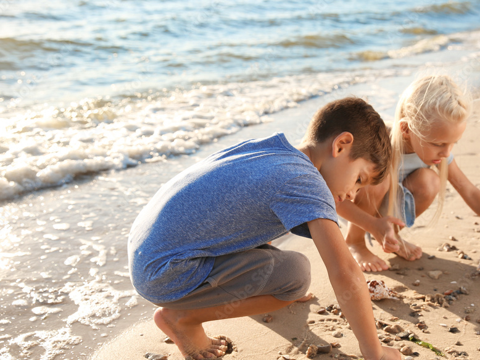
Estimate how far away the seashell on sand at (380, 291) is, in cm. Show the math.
Edges: (369, 293), (396, 293)
Real size ≈ 14.9 cm
Size in pixels = 396 − 369 = 27 px
Focal length ≈ 470 px
Depth = focal length × real size ÷ size in pixels = 470 × 14.9 ÷ 27 = 259.4 cm
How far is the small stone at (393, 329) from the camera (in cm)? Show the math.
Edges: (384, 330), (402, 327)
Real size ≈ 9.3 cm
Size in pixels = √((402 − 384)² + (330 − 327)²) = 18 px
Depth = focal length × real size ÷ size in pixels = 470 × 9.3 ÷ 18 = 242.8 cm
